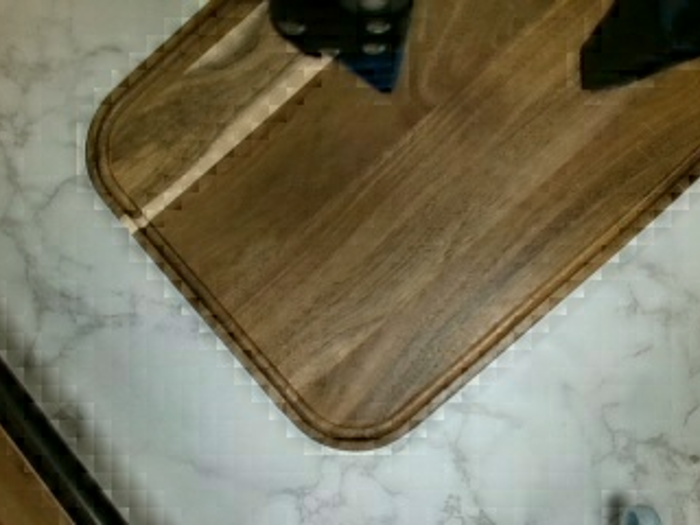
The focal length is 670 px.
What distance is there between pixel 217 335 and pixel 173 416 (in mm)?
63

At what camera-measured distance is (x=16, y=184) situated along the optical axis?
0.49 meters

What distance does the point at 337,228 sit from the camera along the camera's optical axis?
45.8cm

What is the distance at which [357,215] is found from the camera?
45.8 cm

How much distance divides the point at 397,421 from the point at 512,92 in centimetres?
23.4

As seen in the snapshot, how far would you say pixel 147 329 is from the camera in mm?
474

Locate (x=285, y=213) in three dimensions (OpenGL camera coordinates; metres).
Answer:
(-0.044, 0.034, -0.462)

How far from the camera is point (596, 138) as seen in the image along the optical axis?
1.477ft

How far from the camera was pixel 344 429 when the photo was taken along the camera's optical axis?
0.45 meters

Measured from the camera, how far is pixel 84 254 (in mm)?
481

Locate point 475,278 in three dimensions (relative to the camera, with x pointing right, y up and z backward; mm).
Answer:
(84, -11, -449)

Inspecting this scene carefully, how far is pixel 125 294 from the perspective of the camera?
477 mm

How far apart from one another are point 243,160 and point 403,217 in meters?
0.12

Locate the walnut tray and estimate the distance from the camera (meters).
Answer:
[410,230], 0.454 meters

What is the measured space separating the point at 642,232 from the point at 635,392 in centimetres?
10.6
